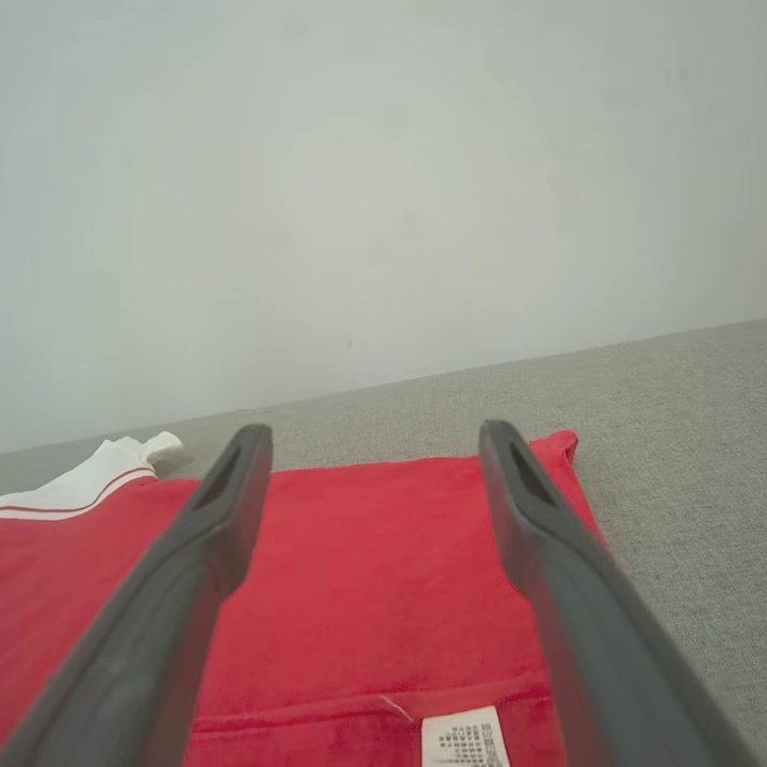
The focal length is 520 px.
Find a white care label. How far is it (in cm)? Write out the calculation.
Pixel: (461, 736)
Edge pixels: (422, 736), (502, 736)
Apparent size = 502 − 422 = 80 px
True size ≈ 2.7 cm
Depth = focal length × true size ÷ apparent size = 520 × 2.7 ÷ 80 = 17.6 cm
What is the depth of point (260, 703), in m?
0.205
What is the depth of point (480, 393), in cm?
40.8
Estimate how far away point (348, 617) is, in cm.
23.2
